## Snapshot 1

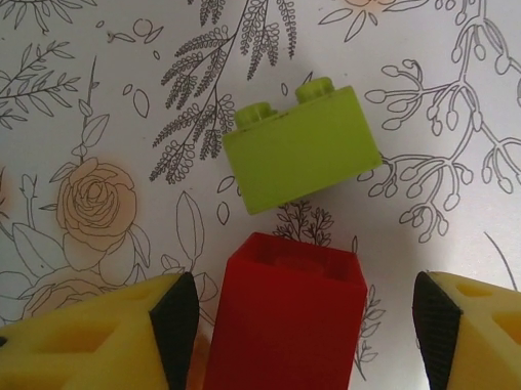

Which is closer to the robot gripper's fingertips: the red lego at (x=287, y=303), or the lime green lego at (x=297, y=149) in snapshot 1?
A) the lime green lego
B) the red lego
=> B)
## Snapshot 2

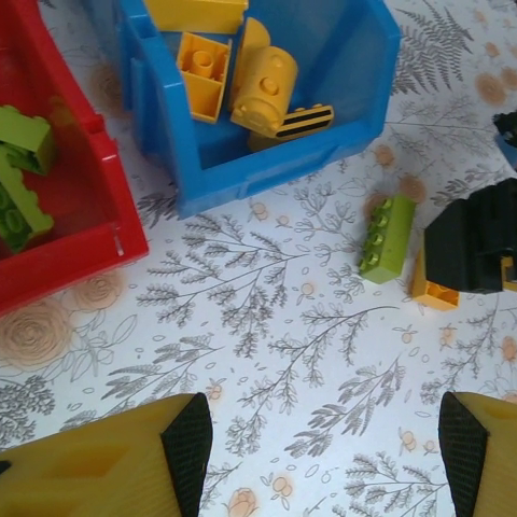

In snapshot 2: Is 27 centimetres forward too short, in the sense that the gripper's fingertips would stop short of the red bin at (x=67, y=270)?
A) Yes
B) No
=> B)
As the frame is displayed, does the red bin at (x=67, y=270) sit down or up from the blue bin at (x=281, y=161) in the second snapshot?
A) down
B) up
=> A)
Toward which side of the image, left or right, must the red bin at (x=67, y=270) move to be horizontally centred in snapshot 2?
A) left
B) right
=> B)
